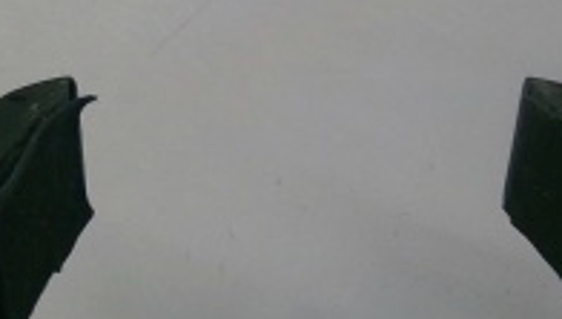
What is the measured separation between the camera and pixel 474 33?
0.773ft

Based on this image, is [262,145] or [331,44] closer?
[262,145]

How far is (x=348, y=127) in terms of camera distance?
20.3 centimetres

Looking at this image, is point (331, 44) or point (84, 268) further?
point (331, 44)

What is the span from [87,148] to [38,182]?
129 millimetres

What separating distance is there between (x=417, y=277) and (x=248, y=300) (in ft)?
0.140

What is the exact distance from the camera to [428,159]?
19.0cm

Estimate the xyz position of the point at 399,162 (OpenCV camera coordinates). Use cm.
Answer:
(3.5, 0.1, 19.0)

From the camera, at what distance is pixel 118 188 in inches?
7.44

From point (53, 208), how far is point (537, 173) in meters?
0.070

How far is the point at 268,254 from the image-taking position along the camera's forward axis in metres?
0.169

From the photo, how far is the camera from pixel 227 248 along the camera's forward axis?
0.171 meters

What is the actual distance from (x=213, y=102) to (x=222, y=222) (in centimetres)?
5.5

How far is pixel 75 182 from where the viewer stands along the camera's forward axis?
92 mm

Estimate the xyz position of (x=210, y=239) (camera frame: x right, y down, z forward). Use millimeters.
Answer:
(-19, 22, 173)

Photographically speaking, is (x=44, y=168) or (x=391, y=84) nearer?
(x=44, y=168)

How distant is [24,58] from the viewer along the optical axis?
0.801ft

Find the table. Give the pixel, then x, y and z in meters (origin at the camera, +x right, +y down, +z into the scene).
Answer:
(385, 44), at (0.039, -0.043, 0.235)
